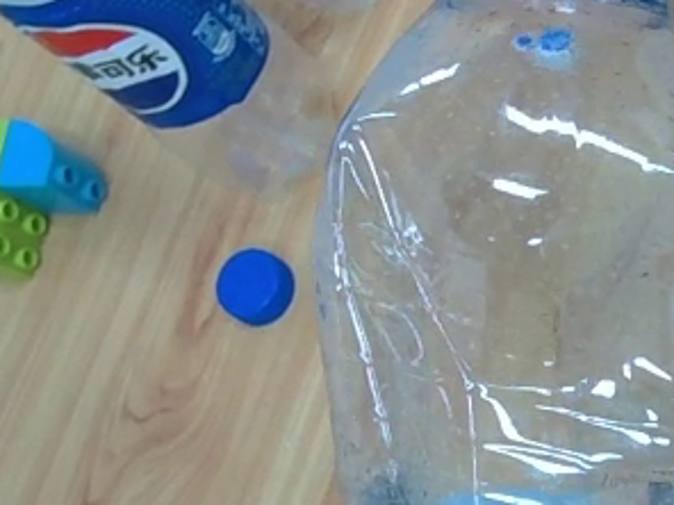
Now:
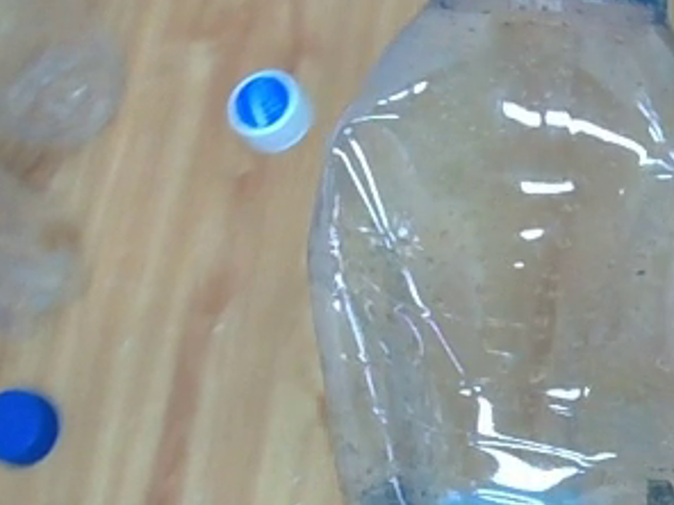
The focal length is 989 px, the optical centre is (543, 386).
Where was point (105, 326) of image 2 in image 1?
hidden
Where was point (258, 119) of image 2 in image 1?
hidden
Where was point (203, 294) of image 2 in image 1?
hidden
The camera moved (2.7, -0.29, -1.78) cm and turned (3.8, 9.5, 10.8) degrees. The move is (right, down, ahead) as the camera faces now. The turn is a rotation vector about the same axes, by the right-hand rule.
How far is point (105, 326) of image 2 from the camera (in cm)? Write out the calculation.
Same point in image 1: hidden, so can't triangulate
Estimated depth ≈ 40.6 cm
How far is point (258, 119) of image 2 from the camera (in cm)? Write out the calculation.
Same point in image 1: hidden, so can't triangulate
Estimated depth ≈ 40.2 cm
